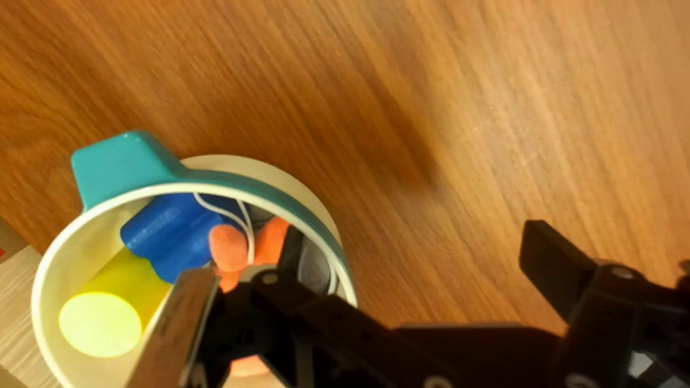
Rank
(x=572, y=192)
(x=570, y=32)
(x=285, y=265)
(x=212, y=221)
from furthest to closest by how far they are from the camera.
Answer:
(x=572, y=192)
(x=570, y=32)
(x=212, y=221)
(x=285, y=265)

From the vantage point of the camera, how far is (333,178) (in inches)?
8.04

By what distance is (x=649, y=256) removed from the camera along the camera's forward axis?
0.23 metres

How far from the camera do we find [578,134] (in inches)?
8.00

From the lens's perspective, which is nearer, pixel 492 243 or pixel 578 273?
pixel 578 273

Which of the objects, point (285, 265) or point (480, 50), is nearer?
point (285, 265)

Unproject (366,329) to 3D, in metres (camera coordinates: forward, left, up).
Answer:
(0.086, -0.005, -0.030)

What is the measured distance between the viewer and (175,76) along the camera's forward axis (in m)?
0.18

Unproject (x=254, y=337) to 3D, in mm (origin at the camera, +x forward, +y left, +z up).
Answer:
(115, 26, -42)

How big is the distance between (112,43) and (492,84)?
0.582 feet

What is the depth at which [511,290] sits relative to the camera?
232 millimetres

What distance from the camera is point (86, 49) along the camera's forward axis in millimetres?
178

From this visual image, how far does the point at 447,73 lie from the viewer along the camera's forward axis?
190 mm

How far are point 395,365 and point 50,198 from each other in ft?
0.67

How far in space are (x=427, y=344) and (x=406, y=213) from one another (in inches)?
5.01

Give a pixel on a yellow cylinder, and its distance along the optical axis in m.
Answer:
[114, 306], 0.146 m

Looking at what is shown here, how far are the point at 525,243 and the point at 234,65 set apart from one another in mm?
150

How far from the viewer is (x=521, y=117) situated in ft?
0.65
